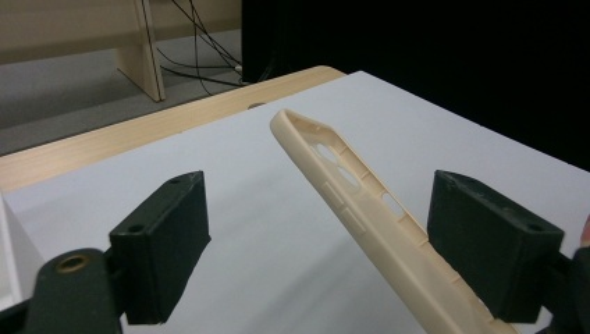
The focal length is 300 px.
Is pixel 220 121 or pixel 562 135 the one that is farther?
pixel 562 135

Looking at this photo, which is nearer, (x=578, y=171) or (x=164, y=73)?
(x=578, y=171)

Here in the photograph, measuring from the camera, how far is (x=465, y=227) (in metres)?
0.08

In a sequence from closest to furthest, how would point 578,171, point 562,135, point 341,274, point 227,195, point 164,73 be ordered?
point 341,274 < point 227,195 < point 578,171 < point 562,135 < point 164,73

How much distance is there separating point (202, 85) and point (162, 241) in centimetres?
195.0

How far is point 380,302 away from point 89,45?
1.60 meters

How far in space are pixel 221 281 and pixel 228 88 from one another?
1.76 metres

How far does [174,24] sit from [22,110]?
86.2 centimetres

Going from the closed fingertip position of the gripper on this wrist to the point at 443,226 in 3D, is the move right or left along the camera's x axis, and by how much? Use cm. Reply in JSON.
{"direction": "right", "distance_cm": 3.7}

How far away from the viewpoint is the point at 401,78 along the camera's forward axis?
1104 mm

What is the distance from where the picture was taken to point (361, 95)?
20.97 inches

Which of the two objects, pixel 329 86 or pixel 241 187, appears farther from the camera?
pixel 329 86

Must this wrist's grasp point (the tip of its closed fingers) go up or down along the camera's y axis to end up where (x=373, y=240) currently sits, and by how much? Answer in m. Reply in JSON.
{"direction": "down", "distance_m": 0.024}

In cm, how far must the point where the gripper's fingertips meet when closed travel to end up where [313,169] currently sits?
3.4

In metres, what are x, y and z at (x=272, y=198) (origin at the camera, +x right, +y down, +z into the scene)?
(-0.024, 0.033, 0.324)

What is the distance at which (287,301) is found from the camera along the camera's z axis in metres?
0.24

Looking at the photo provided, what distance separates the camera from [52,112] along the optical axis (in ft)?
4.94

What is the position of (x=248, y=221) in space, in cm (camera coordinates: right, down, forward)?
(-4.5, 5.4, 29.5)

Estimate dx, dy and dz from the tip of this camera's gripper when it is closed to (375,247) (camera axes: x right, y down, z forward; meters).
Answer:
(0.024, 0.026, 0.014)

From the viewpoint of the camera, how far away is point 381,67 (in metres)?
1.15

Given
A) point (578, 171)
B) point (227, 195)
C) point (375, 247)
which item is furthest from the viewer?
point (578, 171)

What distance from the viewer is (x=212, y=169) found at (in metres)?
0.35

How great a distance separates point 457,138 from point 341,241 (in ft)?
0.94

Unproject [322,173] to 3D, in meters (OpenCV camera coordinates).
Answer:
(0.013, 0.003, 0.145)

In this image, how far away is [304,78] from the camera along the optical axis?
610mm

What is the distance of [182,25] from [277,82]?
123.5 centimetres

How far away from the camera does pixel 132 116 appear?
1.56 metres
